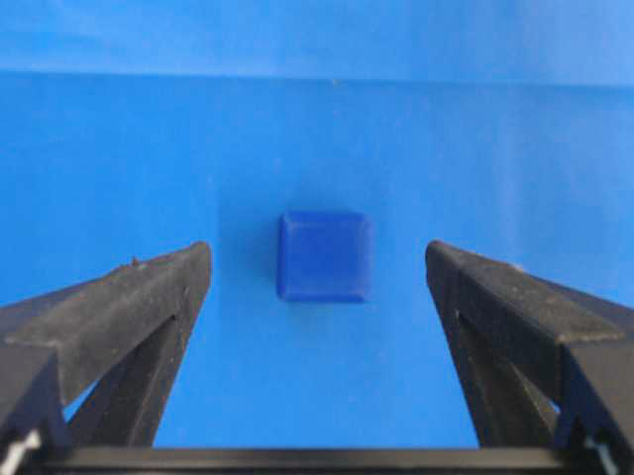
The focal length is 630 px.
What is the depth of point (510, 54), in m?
0.301
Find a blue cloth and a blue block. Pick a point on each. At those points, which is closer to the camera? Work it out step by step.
Blue cloth: at (515, 148), depth: about 30.3 cm
Blue block: at (326, 255), depth: about 26.3 cm
Depths: 26.3 < 30.3
Closer: blue block
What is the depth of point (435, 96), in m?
0.301
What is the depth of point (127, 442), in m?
0.123
